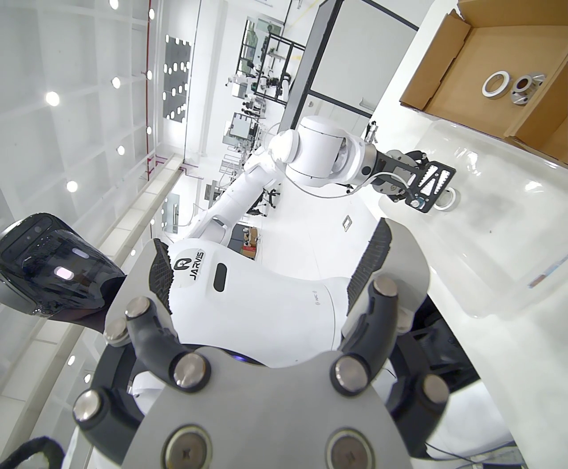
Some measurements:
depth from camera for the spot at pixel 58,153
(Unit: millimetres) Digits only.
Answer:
3289
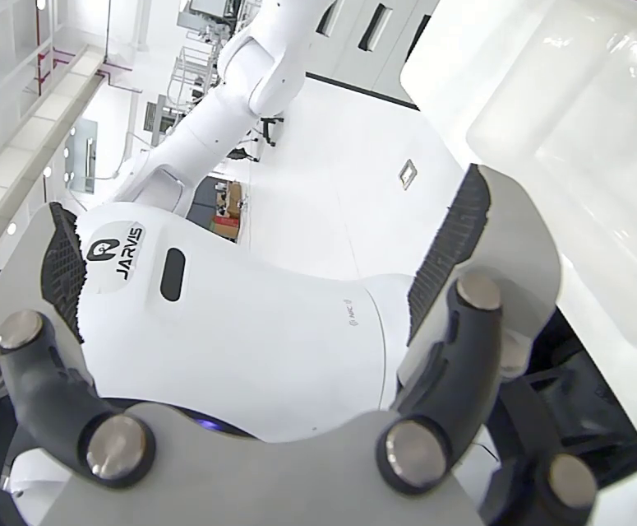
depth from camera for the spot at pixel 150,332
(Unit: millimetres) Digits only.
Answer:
387
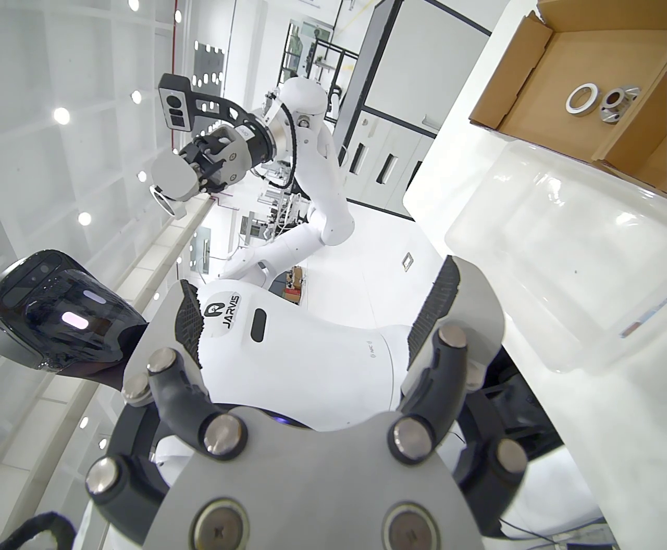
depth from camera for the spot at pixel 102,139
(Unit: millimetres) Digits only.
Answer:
3650
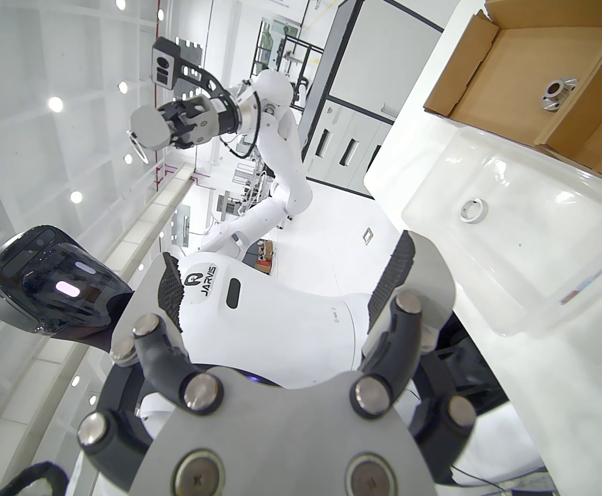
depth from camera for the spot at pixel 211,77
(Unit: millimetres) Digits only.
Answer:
353
